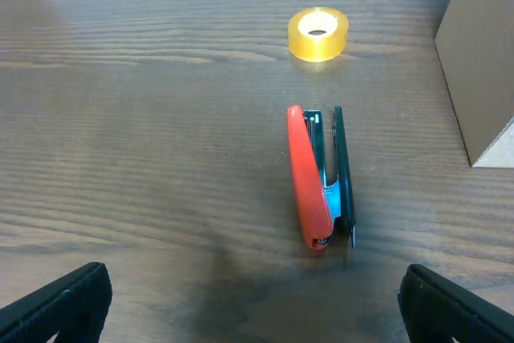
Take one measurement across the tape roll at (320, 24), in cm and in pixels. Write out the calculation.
True span ≈ 5.0 cm
Edge pixels: (288, 34), (346, 34)
Span in pixels = 346 - 288 = 58 px
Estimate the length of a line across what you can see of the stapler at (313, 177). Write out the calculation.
True span ≈ 3.6 cm
Edge pixels: (293, 180), (350, 173)
Span in pixels = √((350 - 293)² + (180 - 173)²) = 57 px
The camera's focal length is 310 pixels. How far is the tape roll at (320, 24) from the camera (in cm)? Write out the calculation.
Distance = focal length · true span / span in pixels = 310 · 5.0 / 58 = 26.7 cm
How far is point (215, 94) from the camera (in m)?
0.272
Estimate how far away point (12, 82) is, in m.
0.321
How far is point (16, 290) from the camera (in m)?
0.200
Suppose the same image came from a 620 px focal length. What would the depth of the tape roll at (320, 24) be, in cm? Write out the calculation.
Distance = focal length · true span / span in pixels = 620 · 5.0 / 58 = 53.4 cm
